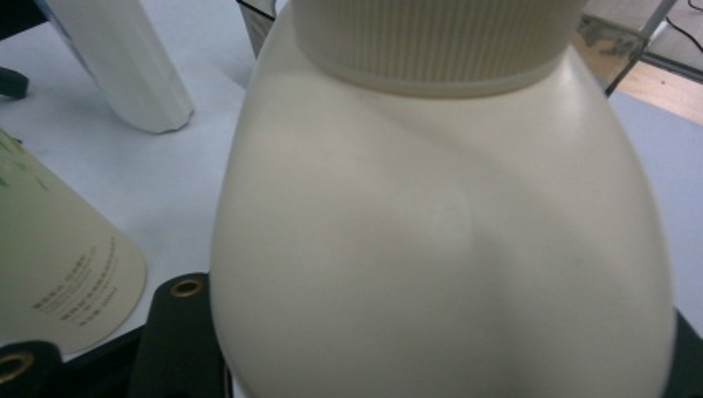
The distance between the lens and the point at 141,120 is 294mm.
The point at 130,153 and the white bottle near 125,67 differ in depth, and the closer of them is the white bottle near 125,67.
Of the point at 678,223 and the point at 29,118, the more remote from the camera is the point at 29,118.
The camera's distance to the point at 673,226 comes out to 243mm.
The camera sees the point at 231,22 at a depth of 398mm.
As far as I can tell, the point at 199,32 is 389mm from the camera.
